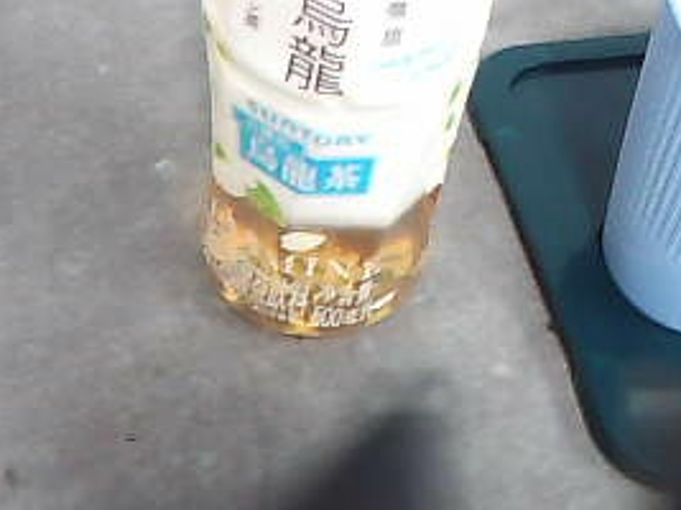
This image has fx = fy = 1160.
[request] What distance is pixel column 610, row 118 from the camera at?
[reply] approximately 0.384 m
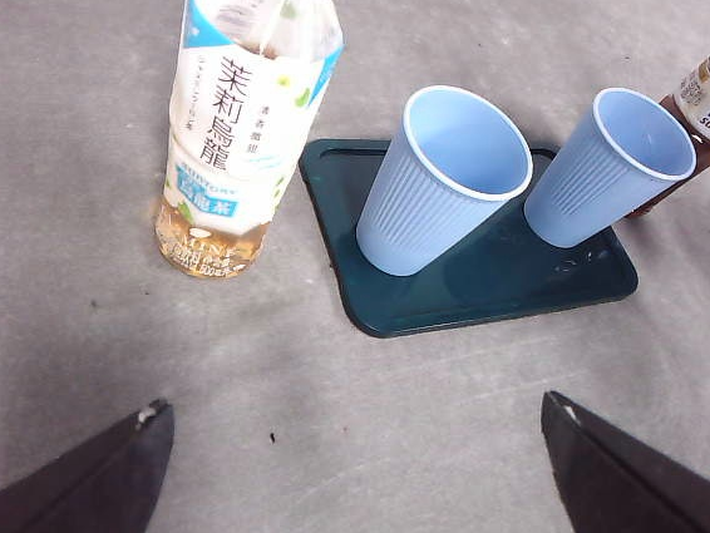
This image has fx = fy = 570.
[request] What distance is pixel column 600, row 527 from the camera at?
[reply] approximately 0.097 m
